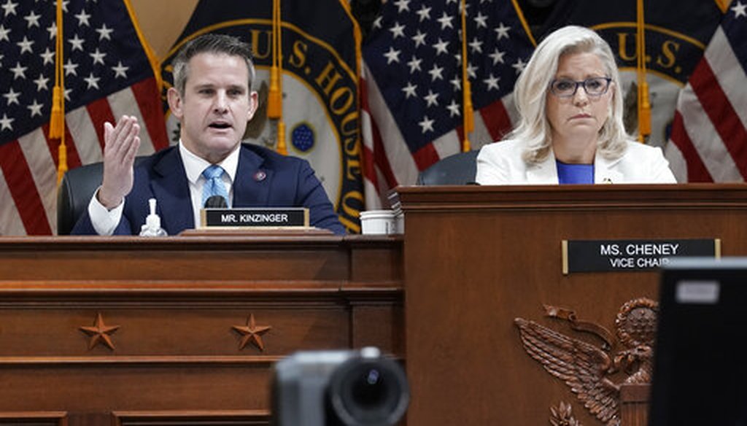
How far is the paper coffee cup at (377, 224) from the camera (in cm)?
647.3
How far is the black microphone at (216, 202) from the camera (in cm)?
696.9
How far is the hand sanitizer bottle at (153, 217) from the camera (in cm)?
695.3
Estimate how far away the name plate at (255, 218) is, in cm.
635.2
